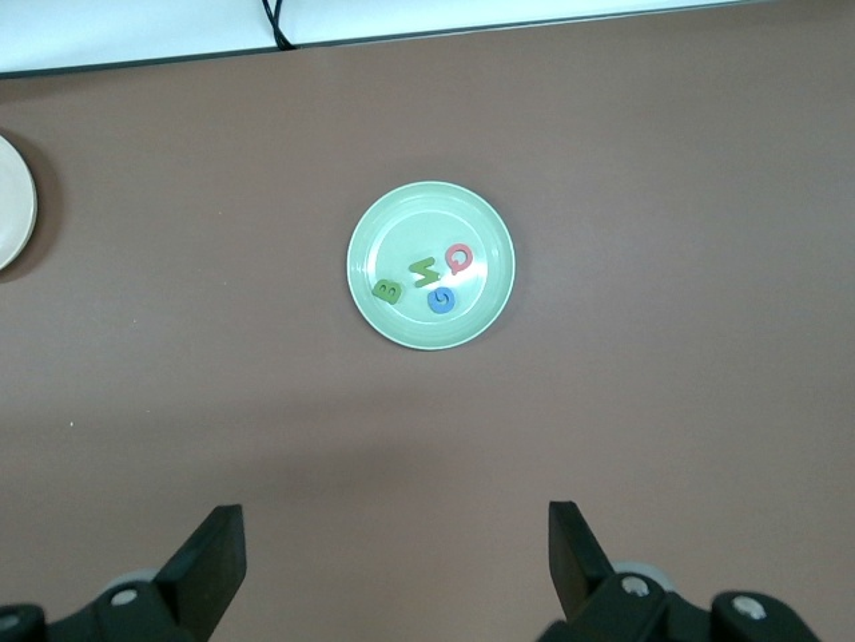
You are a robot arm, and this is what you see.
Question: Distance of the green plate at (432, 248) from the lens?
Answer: 627 mm.

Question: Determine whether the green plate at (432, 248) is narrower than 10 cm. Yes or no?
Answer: No.

